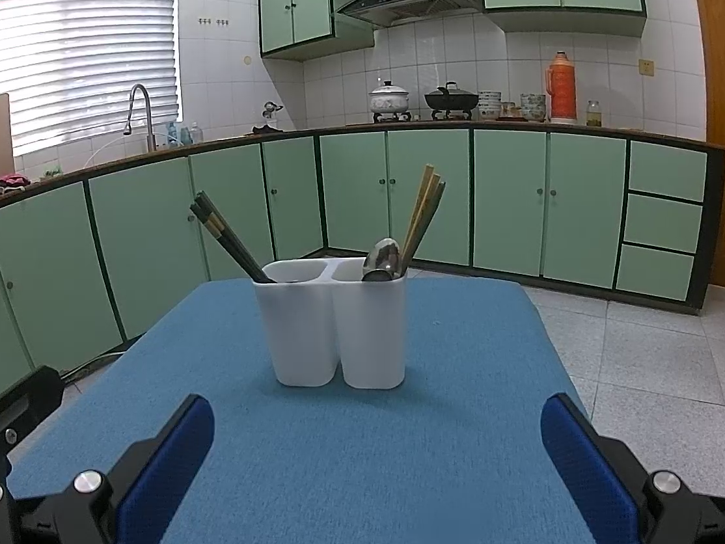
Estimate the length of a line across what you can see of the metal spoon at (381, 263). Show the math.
Real size ≈ 3.8 cm
Edges: (381, 240), (381, 281)
Apparent size = 281 − 240 = 41 px
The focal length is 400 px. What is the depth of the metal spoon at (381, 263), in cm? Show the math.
Depth = focal length × real size ÷ apparent size = 400 × 3.8 ÷ 41 = 37.1 cm
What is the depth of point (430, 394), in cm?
39.1
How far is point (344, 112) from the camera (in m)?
2.597
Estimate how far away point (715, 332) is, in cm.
127.5
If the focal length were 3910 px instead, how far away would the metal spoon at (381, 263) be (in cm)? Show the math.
Depth = focal length × real size ÷ apparent size = 3910 × 3.8 ÷ 41 = 362.4 cm
